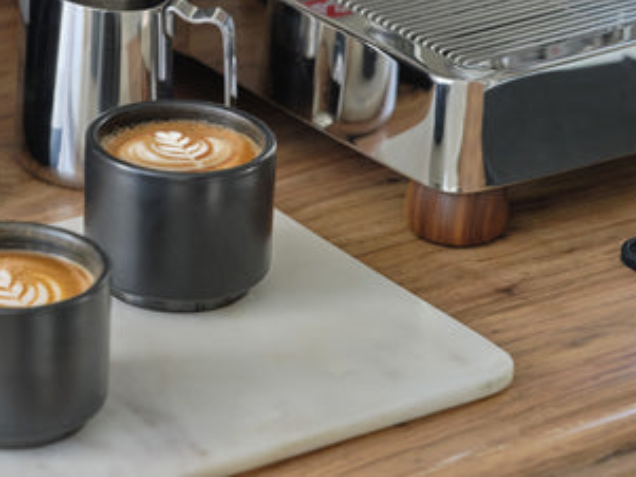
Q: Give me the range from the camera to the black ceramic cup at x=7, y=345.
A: 1.21m.
